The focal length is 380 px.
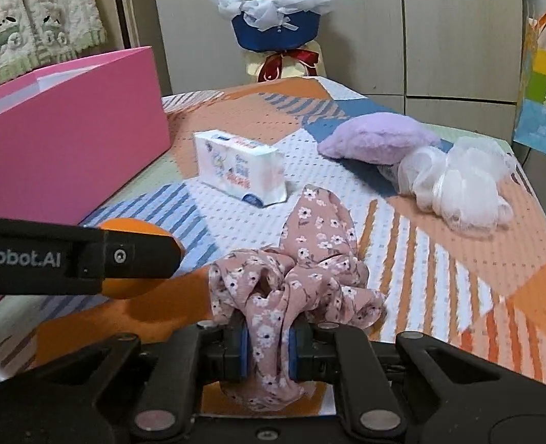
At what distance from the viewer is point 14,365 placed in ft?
0.539

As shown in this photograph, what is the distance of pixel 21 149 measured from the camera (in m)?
0.216

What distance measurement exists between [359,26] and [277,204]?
84.6 centimetres

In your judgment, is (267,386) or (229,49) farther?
(229,49)

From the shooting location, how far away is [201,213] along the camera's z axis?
0.282 meters

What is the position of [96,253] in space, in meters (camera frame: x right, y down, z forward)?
(-0.052, 0.009, 0.104)

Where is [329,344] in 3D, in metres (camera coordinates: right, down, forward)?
(0.015, 0.032, 0.096)

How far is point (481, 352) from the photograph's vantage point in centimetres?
15.5

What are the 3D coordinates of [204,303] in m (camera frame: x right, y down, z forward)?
(-0.037, 0.045, 0.203)

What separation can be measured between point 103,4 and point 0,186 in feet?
3.996

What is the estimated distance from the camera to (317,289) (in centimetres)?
12.6

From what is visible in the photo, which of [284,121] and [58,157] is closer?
[58,157]

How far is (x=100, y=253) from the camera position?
0.106 m

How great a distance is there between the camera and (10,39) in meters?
0.823

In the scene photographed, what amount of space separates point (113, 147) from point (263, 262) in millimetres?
240

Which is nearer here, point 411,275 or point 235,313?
point 235,313

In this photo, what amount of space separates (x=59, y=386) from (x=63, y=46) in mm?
1295

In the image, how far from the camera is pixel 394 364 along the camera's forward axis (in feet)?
0.275

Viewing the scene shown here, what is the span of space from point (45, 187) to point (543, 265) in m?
0.346

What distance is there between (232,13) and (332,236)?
2.352 ft

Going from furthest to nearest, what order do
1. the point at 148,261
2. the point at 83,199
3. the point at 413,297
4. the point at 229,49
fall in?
the point at 229,49 > the point at 83,199 > the point at 413,297 > the point at 148,261

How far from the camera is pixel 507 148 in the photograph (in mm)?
357

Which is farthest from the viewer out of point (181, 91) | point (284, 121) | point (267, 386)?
point (181, 91)
